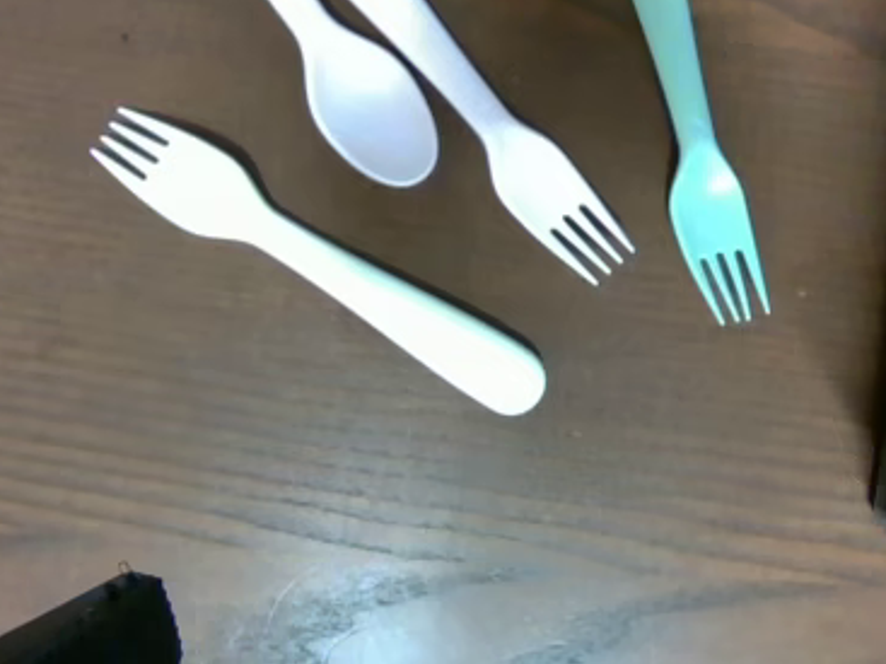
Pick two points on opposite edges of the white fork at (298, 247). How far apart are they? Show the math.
Real size ≈ 16.0 cm
Opposite edges: (106, 132), (543, 394)
Apparent size = sqrt((543 - 106)^2 + (394 - 132)^2) = 510 px
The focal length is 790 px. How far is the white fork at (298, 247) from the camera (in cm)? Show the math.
Distance from the camera = focal length * real size / apparent size = 790 * 16.0 / 510 = 24.8 cm
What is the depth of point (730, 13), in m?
0.262
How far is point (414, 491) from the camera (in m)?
0.254
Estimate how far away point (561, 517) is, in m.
0.259
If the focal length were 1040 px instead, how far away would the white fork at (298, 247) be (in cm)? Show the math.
Distance from the camera = focal length * real size / apparent size = 1040 * 16.0 / 510 = 32.6 cm
